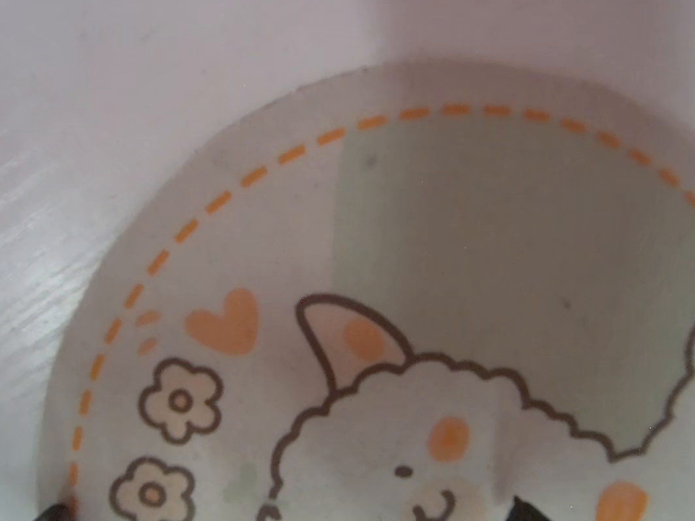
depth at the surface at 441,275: 4 in
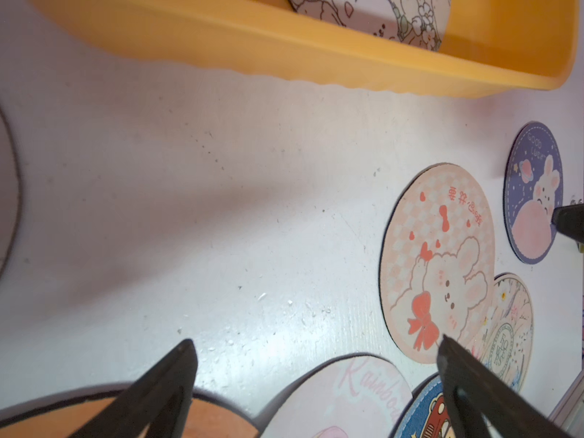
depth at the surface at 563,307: 14 in
